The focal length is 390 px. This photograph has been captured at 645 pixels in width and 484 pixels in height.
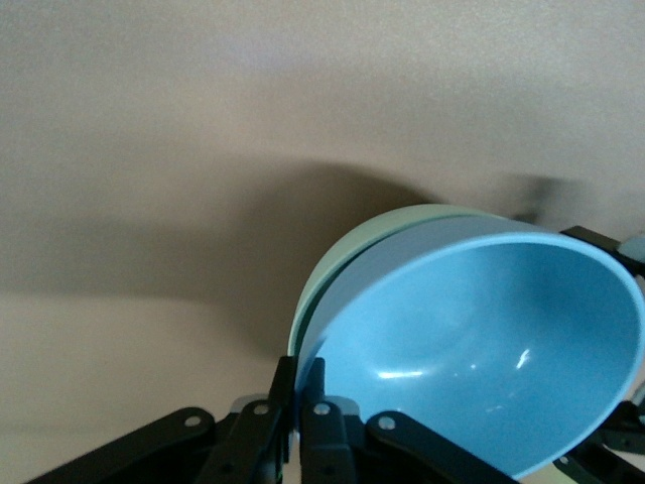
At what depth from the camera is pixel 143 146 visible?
175 millimetres

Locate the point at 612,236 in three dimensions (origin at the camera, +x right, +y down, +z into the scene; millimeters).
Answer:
(172, -6, 232)

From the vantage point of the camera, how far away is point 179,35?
0.155 metres

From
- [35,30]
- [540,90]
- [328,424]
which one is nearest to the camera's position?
[328,424]

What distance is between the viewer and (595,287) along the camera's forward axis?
0.149 meters

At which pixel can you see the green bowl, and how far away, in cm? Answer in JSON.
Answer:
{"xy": [402, 225], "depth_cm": 14.7}

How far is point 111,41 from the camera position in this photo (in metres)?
0.154

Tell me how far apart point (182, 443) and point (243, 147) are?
0.125 meters

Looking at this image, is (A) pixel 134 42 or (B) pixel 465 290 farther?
(B) pixel 465 290

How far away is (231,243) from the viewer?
20.4 cm

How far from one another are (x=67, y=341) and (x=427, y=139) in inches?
8.94

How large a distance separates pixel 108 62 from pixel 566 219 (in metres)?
0.242

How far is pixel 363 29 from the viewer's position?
16.2cm

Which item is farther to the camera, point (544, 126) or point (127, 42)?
point (544, 126)

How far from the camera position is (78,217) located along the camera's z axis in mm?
187

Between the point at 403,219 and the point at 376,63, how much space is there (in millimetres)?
71

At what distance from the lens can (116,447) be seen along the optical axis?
98mm

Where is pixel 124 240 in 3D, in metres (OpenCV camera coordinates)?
(-0.101, -0.003, 0.196)
